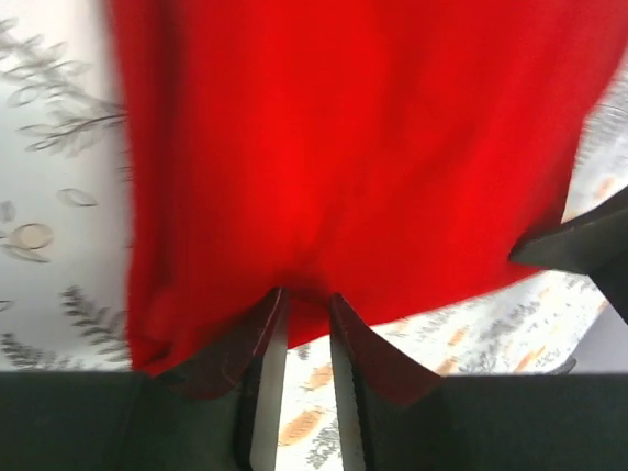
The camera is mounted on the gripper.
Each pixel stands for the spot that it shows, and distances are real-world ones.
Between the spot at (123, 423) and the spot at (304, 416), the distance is 0.224 meters.
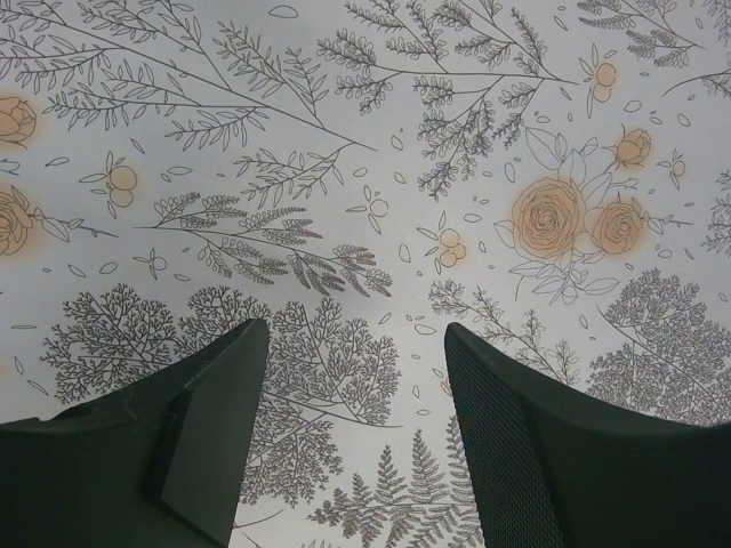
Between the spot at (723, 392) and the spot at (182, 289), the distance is 0.304 meters.
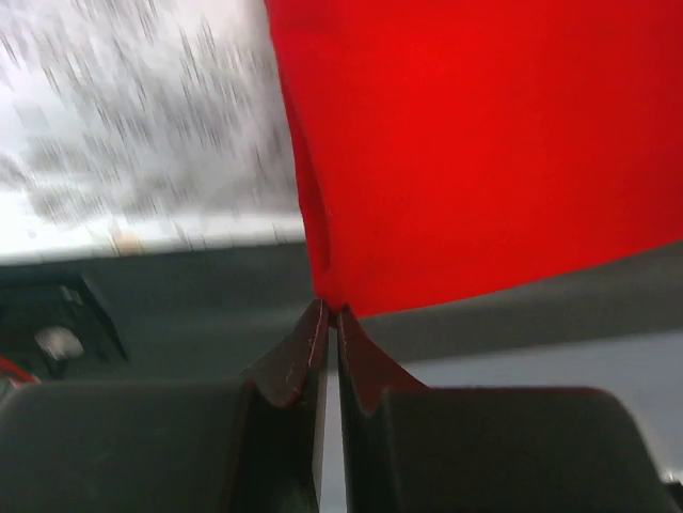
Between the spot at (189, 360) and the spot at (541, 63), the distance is 0.229 meters.
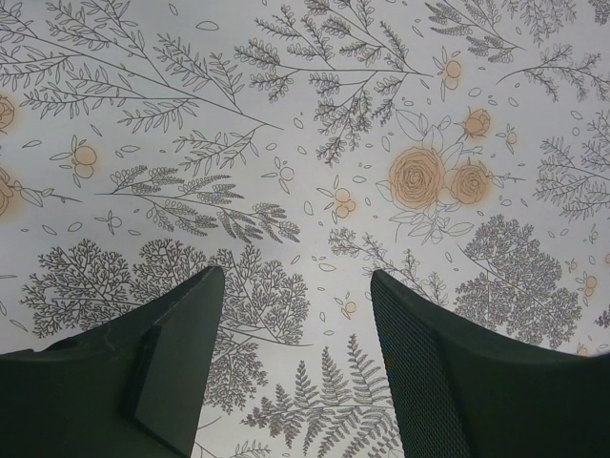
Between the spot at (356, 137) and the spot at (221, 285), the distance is 0.126 meters.
